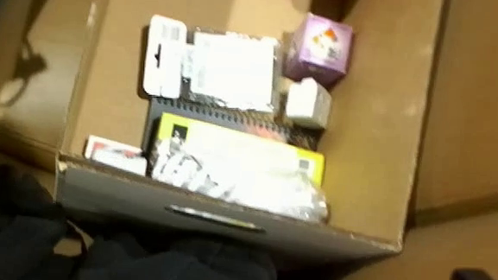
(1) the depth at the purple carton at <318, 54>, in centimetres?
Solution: 77.2
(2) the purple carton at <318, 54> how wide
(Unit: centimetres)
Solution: 7.4
